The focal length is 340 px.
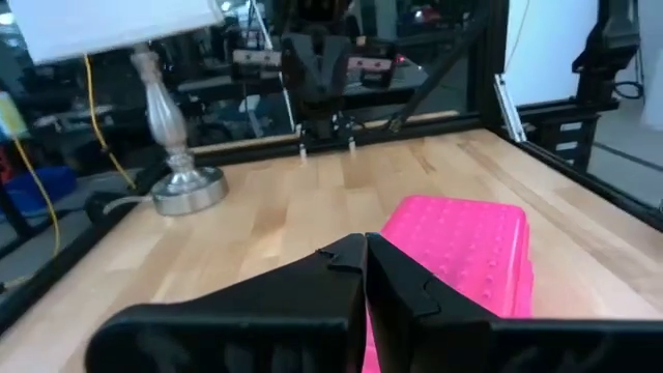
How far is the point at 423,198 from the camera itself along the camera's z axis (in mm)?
360

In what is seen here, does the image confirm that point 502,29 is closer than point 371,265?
No

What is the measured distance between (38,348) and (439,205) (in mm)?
420

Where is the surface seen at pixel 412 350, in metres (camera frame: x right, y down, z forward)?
(0.016, 0.032, 0.067)

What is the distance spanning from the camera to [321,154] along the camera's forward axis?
73.1 centimetres

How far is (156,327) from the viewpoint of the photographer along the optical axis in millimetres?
35

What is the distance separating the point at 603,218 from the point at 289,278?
1.512 feet

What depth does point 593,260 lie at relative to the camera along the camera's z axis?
33.1cm

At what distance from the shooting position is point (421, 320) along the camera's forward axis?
0.061 metres

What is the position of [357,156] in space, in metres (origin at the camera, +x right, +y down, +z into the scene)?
(0.048, -0.068, 0.688)

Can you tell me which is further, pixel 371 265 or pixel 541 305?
pixel 541 305

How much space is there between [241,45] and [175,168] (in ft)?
1.009

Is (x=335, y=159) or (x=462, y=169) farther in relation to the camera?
(x=335, y=159)

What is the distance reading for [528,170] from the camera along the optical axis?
53.0 centimetres

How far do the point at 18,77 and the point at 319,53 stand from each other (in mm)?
4011

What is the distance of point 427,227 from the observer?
1.013 feet

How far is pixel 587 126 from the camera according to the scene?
0.736 metres

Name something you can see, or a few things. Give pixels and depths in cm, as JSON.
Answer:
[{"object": "pink lid", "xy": [467, 249], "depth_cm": 27.2}]
